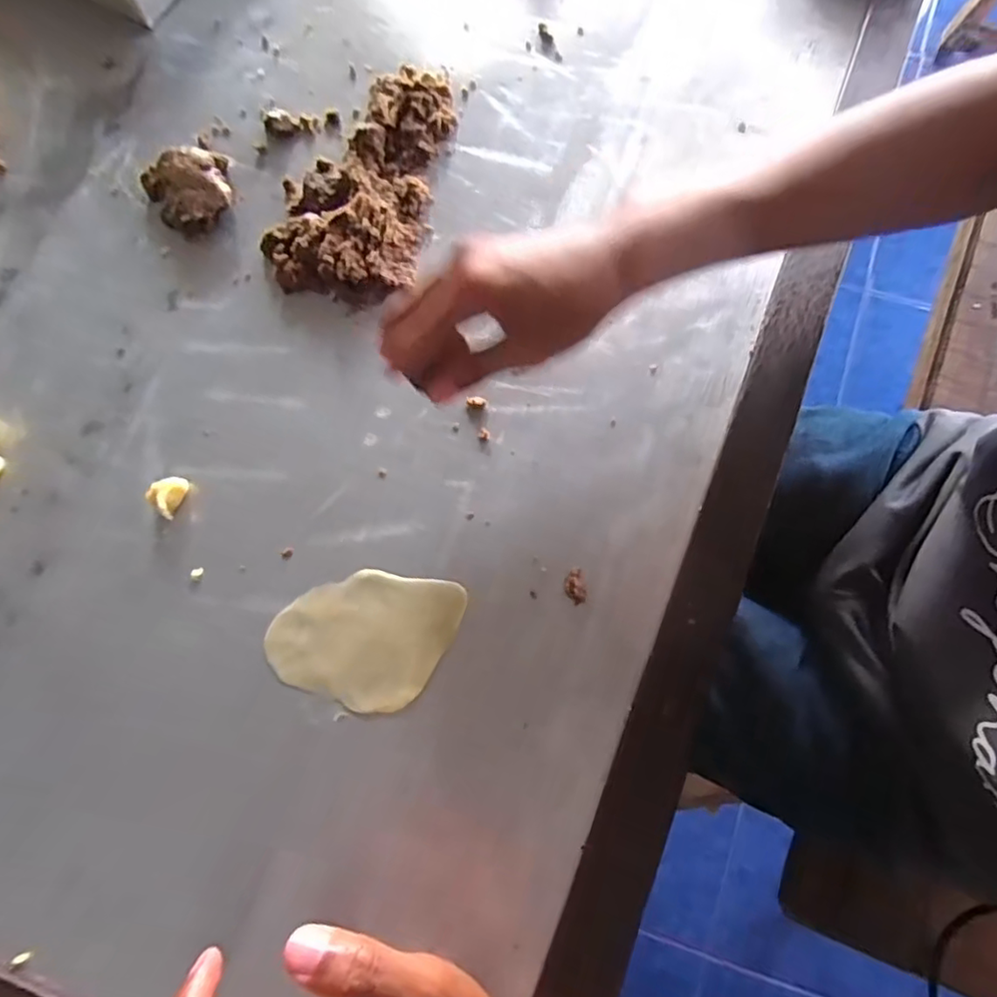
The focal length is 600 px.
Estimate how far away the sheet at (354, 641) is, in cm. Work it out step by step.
Edges: (263, 640), (453, 638)
Real size ≈ 10.4 cm
Size in pixels = √((453 - 263)² + (640 - 638)²) = 190 px
Depth = focal length × real size / size in pixels = 600 × 10.4 / 190 = 32.8 cm
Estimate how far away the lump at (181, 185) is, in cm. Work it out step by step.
Edges: (143, 189), (233, 189)
Real size ≈ 5.8 cm
Size in pixels = 233 - 143 = 90 px
Depth = focal length × real size / size in pixels = 600 × 5.8 / 90 = 38.7 cm
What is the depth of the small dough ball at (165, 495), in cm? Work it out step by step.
Edges: (184, 478), (159, 516)
Real size ≈ 2.6 cm
Size in pixels = √((184 - 159)² + (516 - 478)²) = 45 px
Depth = focal length × real size / size in pixels = 600 × 2.6 / 45 = 34.7 cm
